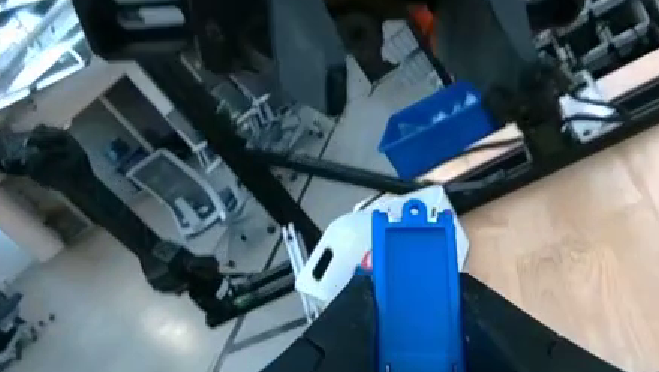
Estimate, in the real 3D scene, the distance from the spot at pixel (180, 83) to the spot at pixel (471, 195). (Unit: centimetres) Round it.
40 centimetres.
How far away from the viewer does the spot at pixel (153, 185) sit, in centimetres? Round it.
372 centimetres.
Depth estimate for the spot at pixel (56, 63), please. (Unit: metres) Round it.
4.26 metres.
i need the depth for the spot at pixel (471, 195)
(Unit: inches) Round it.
25 inches.
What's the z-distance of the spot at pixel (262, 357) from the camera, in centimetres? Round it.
234 centimetres.
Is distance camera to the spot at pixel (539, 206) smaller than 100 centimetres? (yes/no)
Yes.
